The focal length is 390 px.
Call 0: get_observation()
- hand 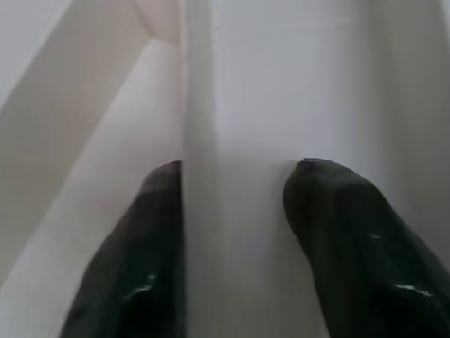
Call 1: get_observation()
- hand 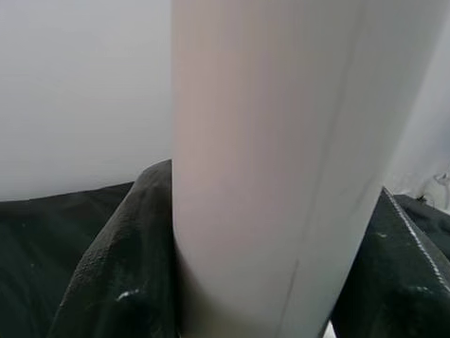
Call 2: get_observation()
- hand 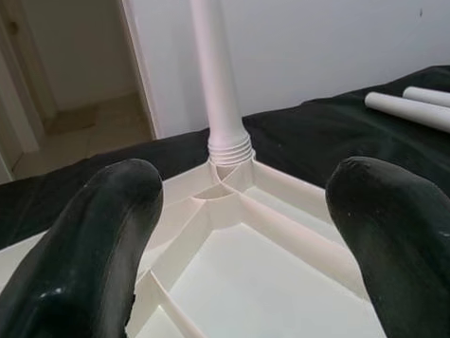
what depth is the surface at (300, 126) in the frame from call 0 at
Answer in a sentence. It's 0.111 m away.
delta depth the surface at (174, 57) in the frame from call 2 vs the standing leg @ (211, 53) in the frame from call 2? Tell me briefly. Roughly 0.211 m.
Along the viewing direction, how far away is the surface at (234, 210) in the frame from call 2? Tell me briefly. Somewhere near 0.370 m.
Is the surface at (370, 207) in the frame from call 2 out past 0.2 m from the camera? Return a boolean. False
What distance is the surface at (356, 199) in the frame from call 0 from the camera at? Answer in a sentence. Its depth is about 0.071 m.
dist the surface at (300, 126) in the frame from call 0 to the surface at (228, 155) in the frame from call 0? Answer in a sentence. The distance is about 0.022 m.
